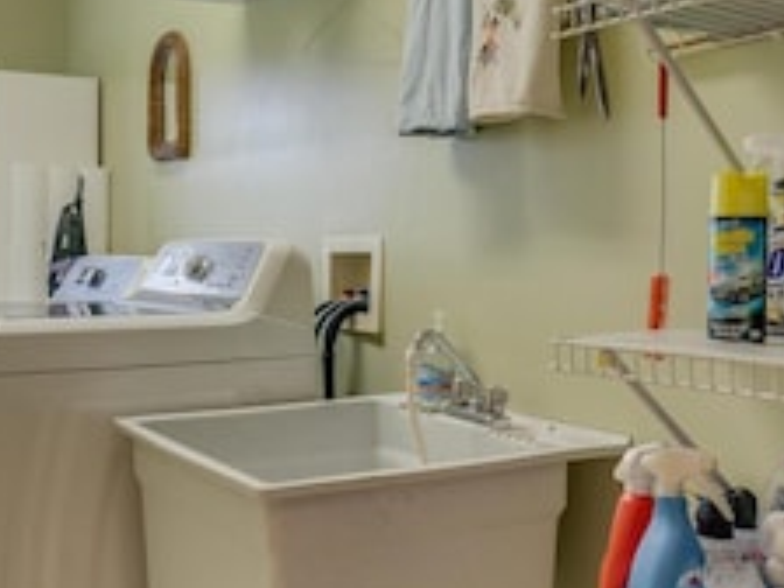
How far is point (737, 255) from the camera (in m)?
1.140
